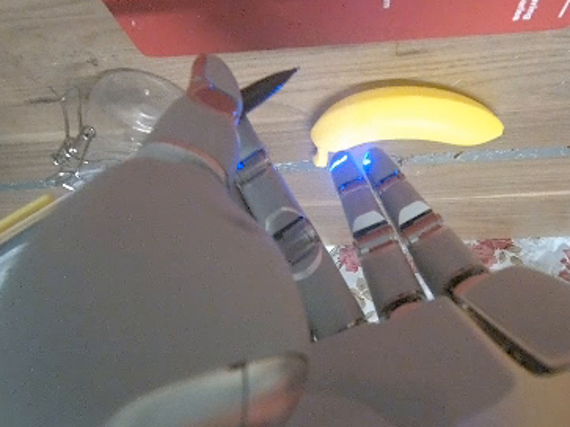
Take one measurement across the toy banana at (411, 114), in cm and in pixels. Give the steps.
True span ≈ 13.7 cm
Edge pixels: (312, 127), (485, 106)
Span in the image = √((485 − 312)² + (127 − 106)²) = 174 px
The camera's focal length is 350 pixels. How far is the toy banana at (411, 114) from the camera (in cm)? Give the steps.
Distance = focal length × true span / span in the image = 350 × 13.7 / 174 = 27.6 cm
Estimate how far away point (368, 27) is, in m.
0.18
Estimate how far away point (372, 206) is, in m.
0.14
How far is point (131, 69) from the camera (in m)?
0.25
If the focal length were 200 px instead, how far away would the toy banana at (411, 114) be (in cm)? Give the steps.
Distance = focal length × true span / span in the image = 200 × 13.7 / 174 = 15.7 cm
